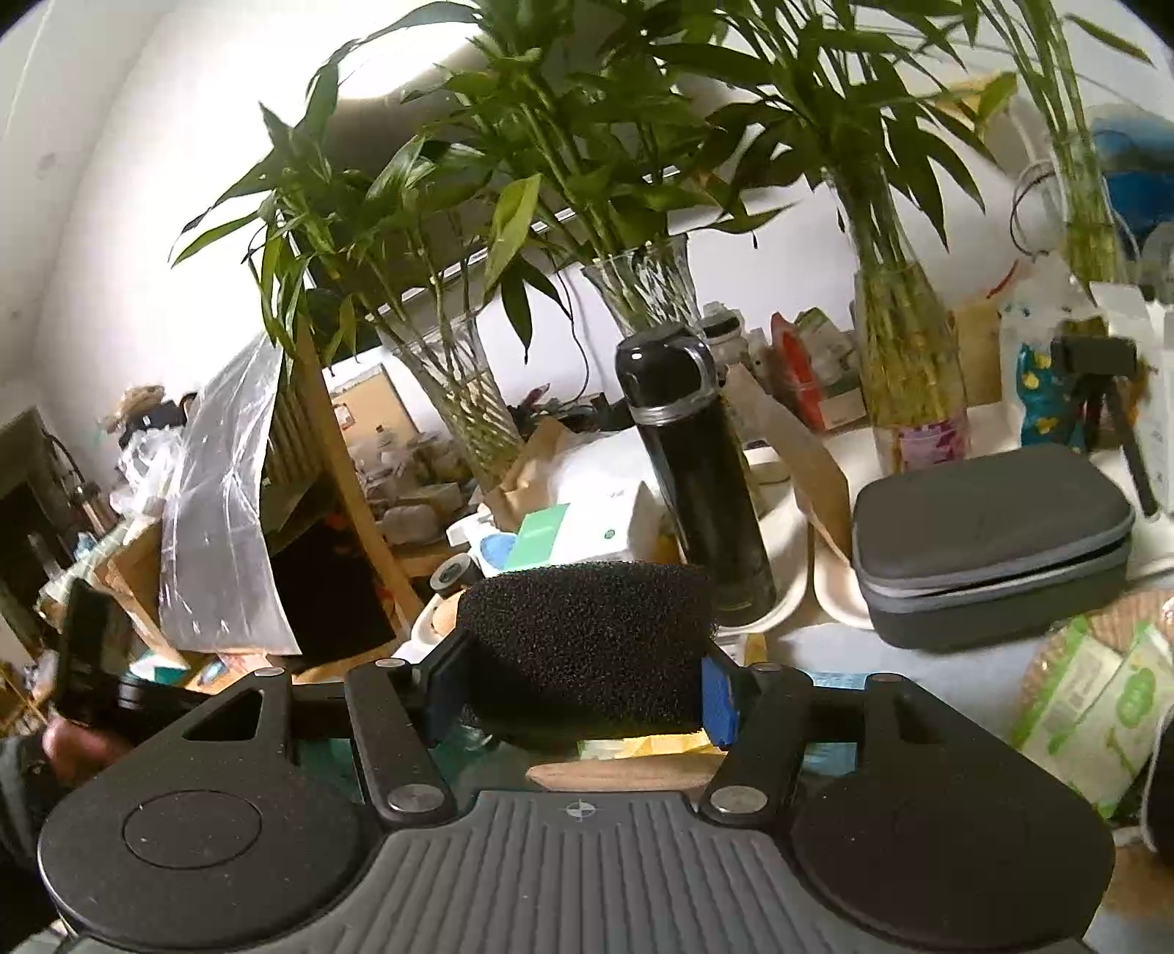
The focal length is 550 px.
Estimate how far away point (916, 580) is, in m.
0.289
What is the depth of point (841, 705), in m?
0.081
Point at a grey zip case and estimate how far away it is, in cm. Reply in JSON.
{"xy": [991, 551], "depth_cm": 26.8}
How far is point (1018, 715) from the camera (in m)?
0.233
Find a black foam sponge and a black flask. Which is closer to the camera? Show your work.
Black foam sponge: at (588, 643), depth ≈ 11.9 cm
Black flask: at (698, 478), depth ≈ 38.6 cm
Depths: 11.9 < 38.6
Closer to the camera: black foam sponge
